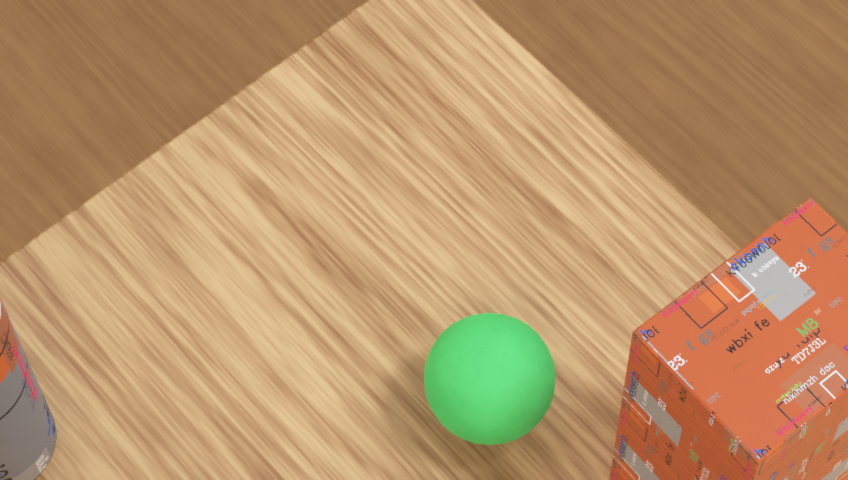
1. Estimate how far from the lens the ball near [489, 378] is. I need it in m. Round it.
0.86
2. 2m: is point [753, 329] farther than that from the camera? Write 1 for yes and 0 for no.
0
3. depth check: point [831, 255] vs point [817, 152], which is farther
point [817, 152]
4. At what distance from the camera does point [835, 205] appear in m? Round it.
1.69
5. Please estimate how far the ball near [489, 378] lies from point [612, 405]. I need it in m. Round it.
0.08
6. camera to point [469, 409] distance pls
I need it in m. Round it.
0.86
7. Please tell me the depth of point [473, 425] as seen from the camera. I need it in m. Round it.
0.87
